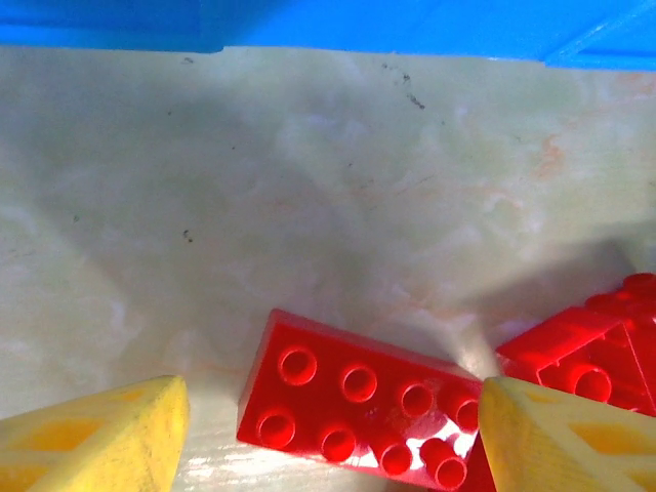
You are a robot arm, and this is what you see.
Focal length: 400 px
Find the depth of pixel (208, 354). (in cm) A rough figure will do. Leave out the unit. 12
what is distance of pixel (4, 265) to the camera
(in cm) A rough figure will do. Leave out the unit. 10
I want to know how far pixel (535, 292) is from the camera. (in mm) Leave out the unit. 134
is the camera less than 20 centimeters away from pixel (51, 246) Yep
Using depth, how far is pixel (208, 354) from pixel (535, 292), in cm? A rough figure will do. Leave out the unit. 11
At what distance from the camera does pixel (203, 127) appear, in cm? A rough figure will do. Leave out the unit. 11
